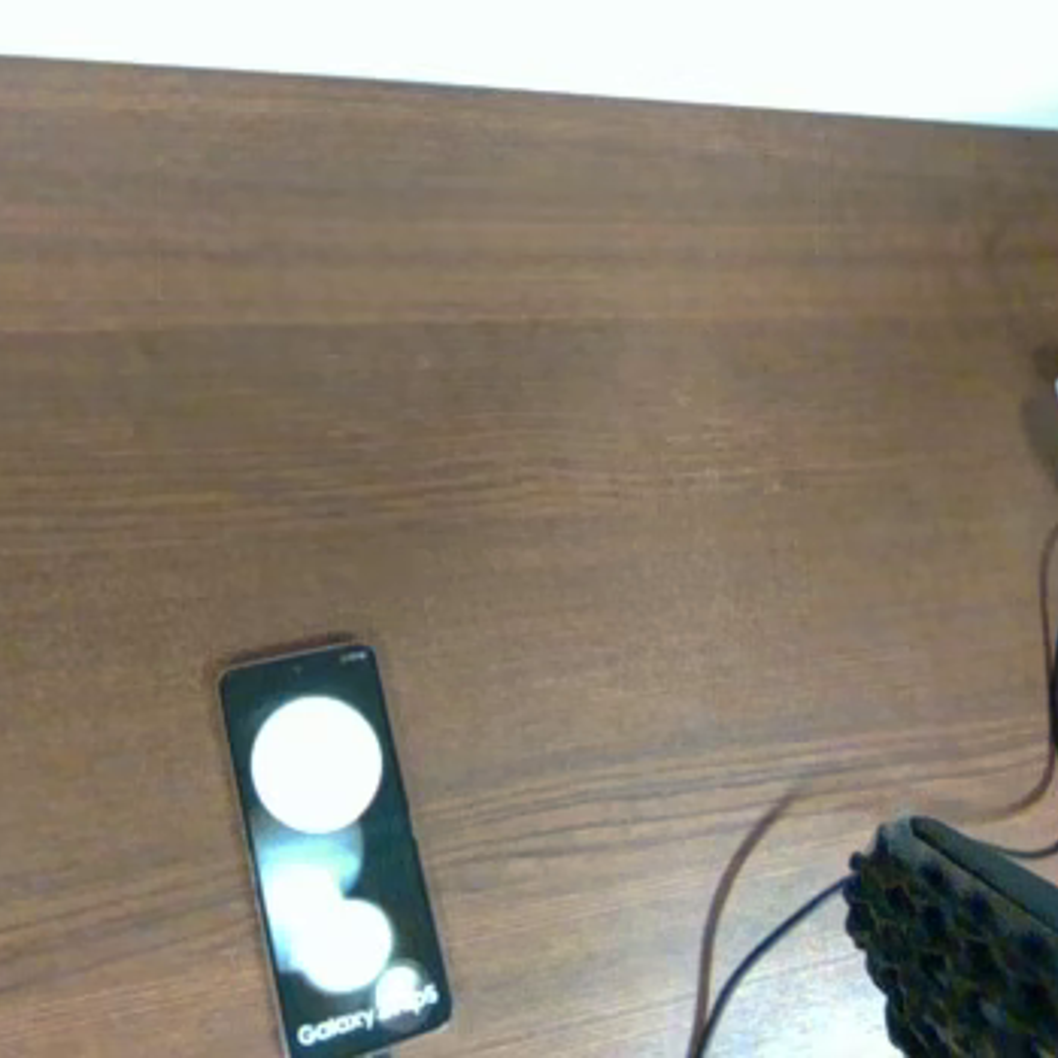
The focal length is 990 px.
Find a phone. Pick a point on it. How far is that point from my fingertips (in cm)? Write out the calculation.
Where the fingertips would meet: pixel (416, 863), depth: about 9.5 cm
Phone: pixel (353, 953), depth: about 40.9 cm
Forward = object depth - fingertip depth = 40.9 - 9.5 = 31.4 cm
Right of the fingertips: about -2.9 cm
Down from the fingertips: about 14.9 cm
Distance = sqrt(forward^2 + right^2 + down^2) = sqrt(31.4^2 + (-2.9)^2 + 14.9^2) = 34.9 cm
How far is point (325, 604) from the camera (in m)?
0.45
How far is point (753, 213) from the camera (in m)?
0.60
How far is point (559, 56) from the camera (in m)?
0.55
